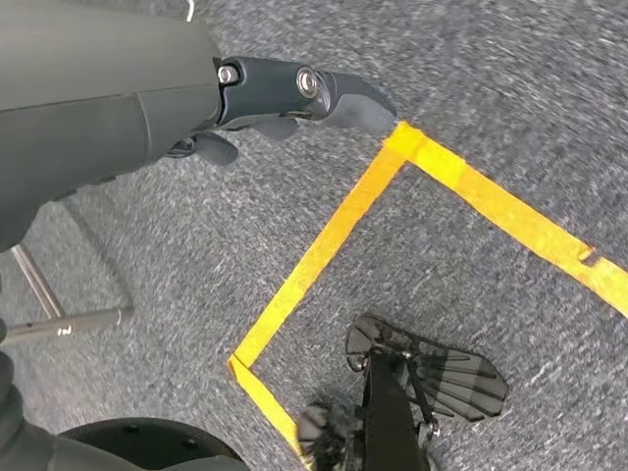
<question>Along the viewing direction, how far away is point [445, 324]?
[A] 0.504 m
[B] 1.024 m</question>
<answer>[A] 0.504 m</answer>
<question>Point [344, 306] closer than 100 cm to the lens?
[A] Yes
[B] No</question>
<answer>[A] Yes</answer>
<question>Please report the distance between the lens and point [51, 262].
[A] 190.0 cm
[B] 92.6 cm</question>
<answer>[B] 92.6 cm</answer>
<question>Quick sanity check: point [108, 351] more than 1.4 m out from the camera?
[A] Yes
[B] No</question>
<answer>[B] No</answer>
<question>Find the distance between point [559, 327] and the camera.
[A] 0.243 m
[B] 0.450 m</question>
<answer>[B] 0.450 m</answer>
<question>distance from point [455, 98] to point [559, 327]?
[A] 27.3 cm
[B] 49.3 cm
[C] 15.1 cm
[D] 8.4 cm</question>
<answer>[A] 27.3 cm</answer>
